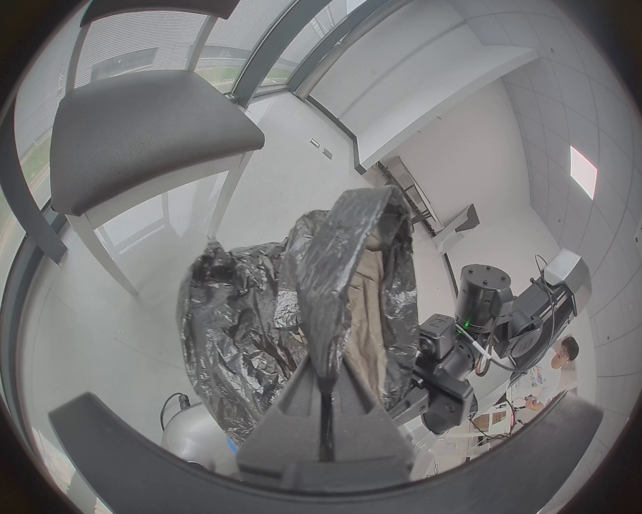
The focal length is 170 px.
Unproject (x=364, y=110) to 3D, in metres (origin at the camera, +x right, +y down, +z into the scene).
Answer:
(0.661, -2.315, 2.174)

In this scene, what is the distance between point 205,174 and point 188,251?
0.35m

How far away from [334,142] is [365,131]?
92.5cm

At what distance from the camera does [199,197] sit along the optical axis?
603 millimetres

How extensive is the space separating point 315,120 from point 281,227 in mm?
1915

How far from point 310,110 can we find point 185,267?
258.1 centimetres

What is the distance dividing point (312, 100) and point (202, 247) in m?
2.90

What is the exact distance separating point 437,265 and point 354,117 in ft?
10.00

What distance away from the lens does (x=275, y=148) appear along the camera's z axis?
42.28 inches

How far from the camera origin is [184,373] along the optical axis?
36.3cm

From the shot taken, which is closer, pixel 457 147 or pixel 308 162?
pixel 308 162

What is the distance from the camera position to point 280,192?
93.2 cm

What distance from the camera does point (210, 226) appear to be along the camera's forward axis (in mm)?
535

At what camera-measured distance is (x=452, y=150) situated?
2.16 metres

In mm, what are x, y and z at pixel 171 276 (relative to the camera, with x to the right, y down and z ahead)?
(-486, 58, 445)

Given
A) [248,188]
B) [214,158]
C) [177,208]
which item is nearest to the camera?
[214,158]

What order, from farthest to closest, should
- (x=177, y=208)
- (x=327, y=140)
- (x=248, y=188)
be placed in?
1. (x=327, y=140)
2. (x=248, y=188)
3. (x=177, y=208)

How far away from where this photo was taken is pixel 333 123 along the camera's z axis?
7.700 ft

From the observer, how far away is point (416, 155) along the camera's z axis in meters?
2.41

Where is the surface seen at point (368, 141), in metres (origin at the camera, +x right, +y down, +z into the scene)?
(0.632, -1.603, 2.063)

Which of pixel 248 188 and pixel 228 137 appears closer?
pixel 228 137

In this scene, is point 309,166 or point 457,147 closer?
point 309,166

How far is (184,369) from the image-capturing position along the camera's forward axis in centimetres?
36.8
